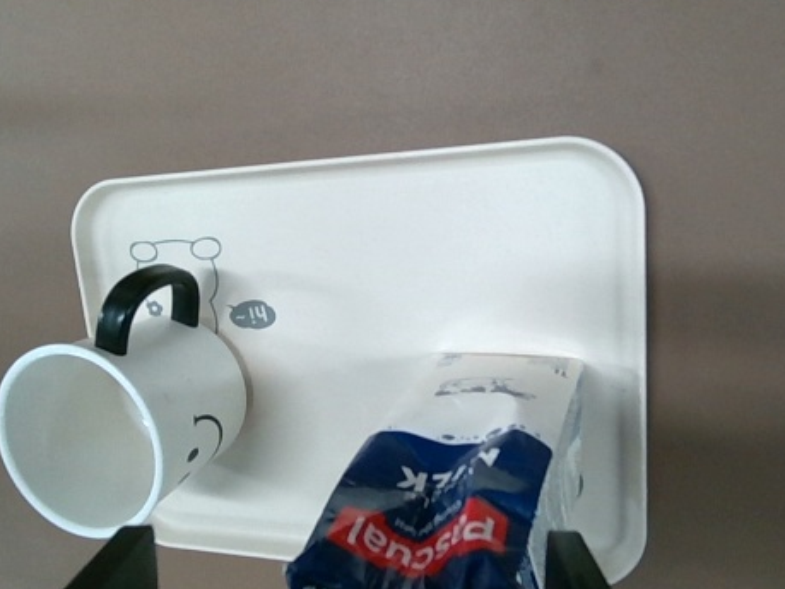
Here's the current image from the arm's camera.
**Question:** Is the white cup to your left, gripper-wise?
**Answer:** yes

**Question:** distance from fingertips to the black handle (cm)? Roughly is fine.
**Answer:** 20

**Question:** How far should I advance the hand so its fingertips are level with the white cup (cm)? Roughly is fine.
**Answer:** 20

